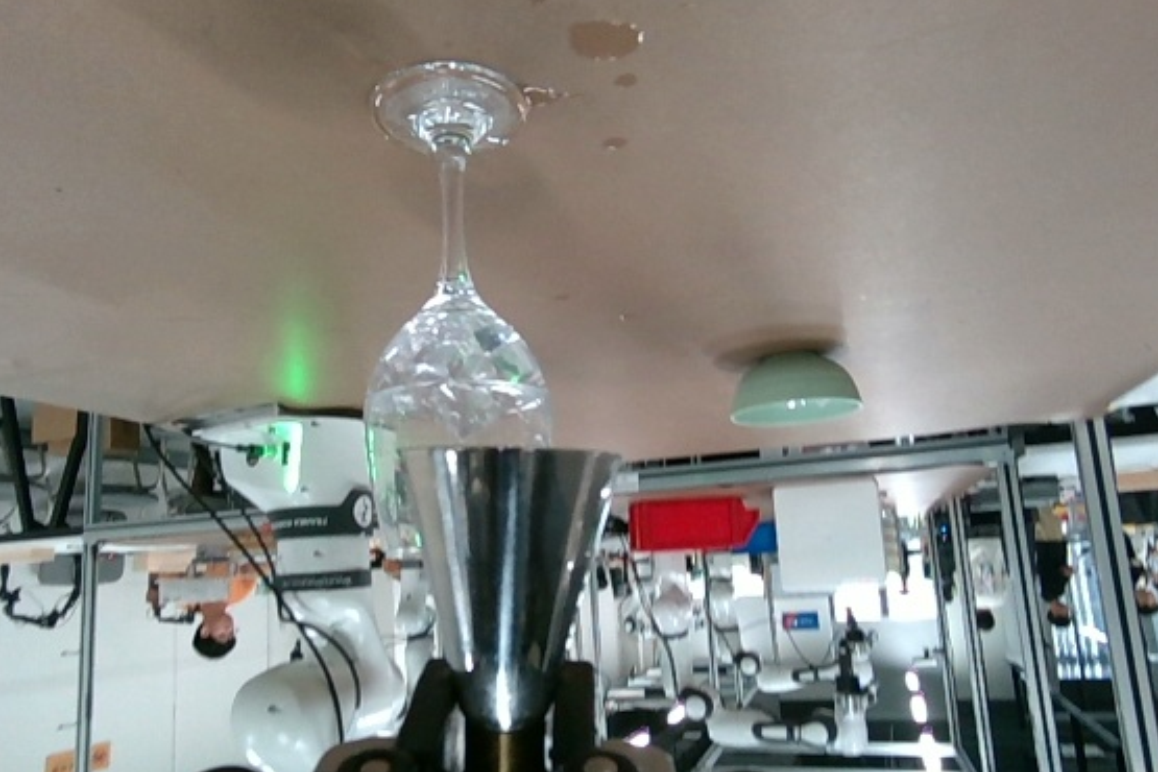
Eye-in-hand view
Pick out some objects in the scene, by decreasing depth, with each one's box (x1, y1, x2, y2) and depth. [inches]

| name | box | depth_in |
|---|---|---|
| white box | [774, 478, 887, 595] | 85.4 |
| clear wine glass | [365, 61, 553, 563] | 12.4 |

